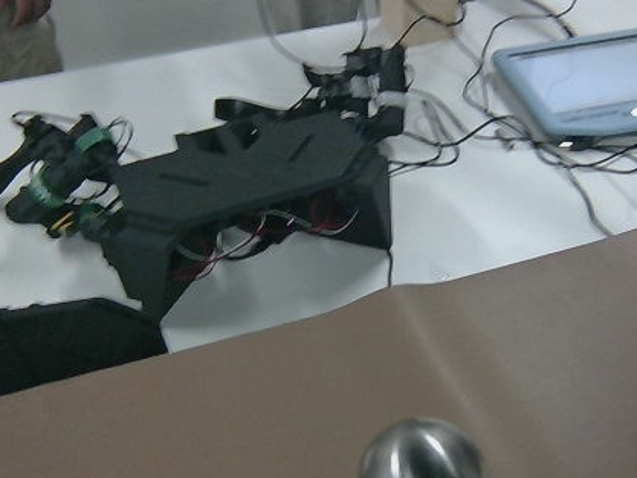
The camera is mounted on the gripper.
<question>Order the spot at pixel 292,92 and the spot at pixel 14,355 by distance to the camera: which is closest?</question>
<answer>The spot at pixel 14,355</answer>
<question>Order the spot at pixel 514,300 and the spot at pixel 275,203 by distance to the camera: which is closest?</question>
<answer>The spot at pixel 514,300</answer>
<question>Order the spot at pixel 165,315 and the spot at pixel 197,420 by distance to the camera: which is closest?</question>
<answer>The spot at pixel 197,420</answer>
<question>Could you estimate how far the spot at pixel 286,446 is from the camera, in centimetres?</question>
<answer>44.0 cm</answer>
